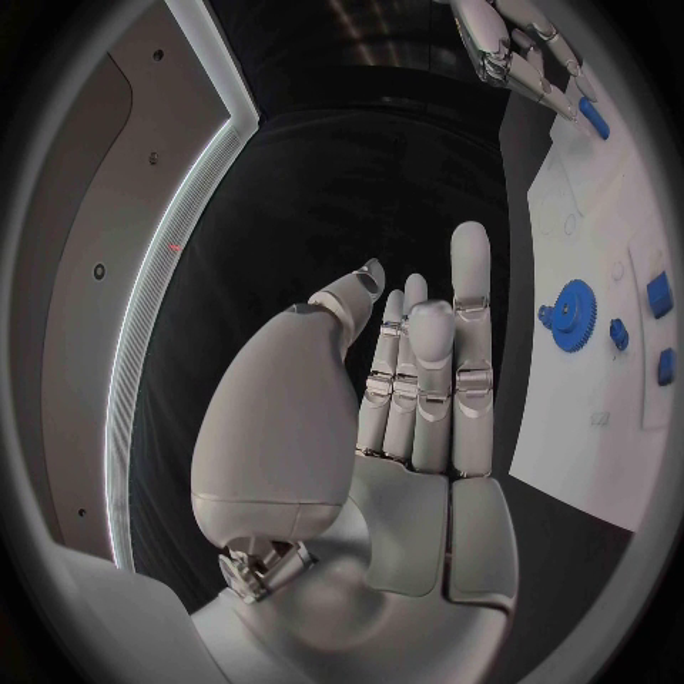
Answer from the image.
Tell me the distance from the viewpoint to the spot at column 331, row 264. 55.4 cm
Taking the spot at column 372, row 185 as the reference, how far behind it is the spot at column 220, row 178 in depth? 30.4 cm
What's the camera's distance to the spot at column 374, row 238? 53.8 cm
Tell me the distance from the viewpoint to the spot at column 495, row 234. 51.7 cm
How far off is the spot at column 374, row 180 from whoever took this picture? 57.8 cm
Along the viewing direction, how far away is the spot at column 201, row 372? 61.8 cm
